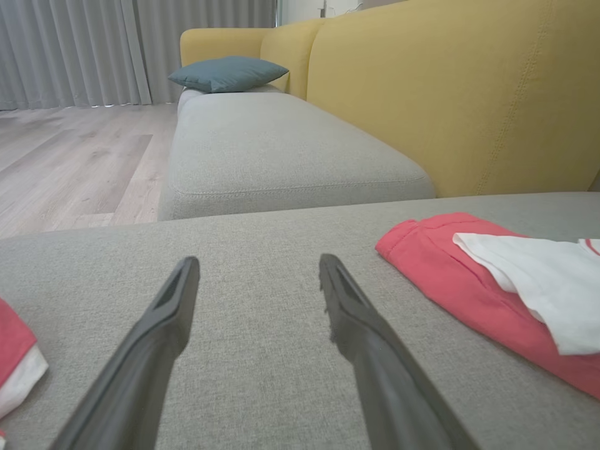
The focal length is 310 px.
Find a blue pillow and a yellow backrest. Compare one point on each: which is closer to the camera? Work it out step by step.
Blue pillow: pixel (227, 71), depth ~ 151.1 cm
Yellow backrest: pixel (482, 94), depth ~ 54.0 cm
Compare the depths: 54.0 < 151.1
Closer to the camera: yellow backrest
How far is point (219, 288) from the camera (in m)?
0.260
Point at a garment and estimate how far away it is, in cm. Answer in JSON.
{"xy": [510, 299], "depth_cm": 20.5}
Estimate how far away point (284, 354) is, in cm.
20.3
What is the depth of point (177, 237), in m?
0.342
